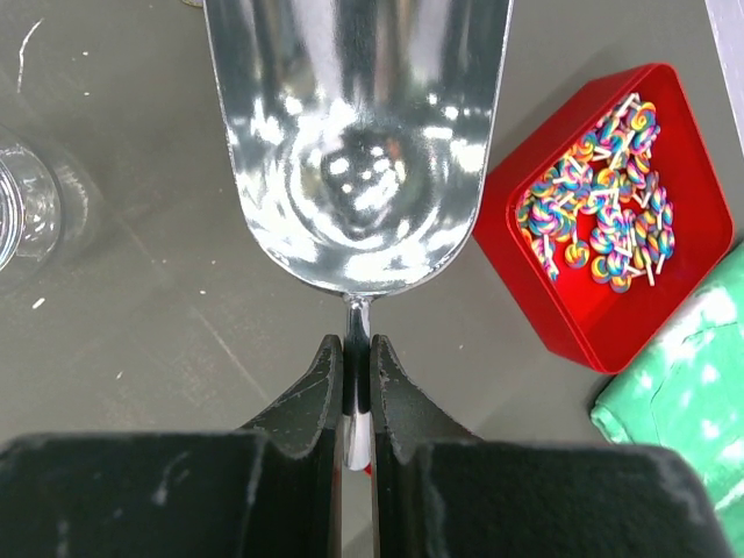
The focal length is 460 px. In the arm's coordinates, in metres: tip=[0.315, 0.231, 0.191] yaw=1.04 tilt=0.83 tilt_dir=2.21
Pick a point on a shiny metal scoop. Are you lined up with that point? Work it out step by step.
Shiny metal scoop: at (357, 101)
Spot straight below the gripper: (262, 282)
Offset right in the picture: about -0.010 m (as if seen from straight overhead; perspective puts the point's pixel right of the landing spot)
Offset up in the picture: about 0.069 m
Picture right, in the arm's axes = (cos(yaw), sin(yaw)) = (cos(1.04), sin(1.04)) = (0.506, 0.862)
Picture up, in the arm's axes = (-sin(yaw), cos(yaw)) = (-0.862, 0.506)
Move = offset right * picture right + offset up * picture up = -0.010 * (0.506, 0.862) + 0.069 * (-0.862, 0.506) = (-0.065, 0.026) m
New position = tip + move = (0.315, 0.231) + (-0.065, 0.026) = (0.250, 0.257) m
Distance to move = sqrt((-0.065)^2 + 0.026^2) = 0.070 m
Lined up (within 0.02 m)? 0.070 >= 0.02, so no
